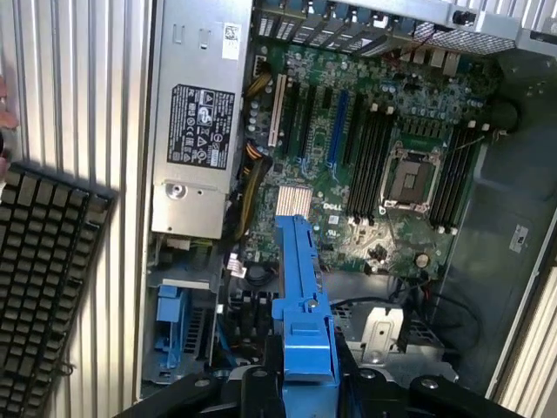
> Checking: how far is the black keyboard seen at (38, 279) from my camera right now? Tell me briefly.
Maybe 17.9 inches.
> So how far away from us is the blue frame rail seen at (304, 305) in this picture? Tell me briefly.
Roughly 5.2 inches from the viewpoint.
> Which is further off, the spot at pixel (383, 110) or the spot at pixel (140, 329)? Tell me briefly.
Probably the spot at pixel (383, 110).
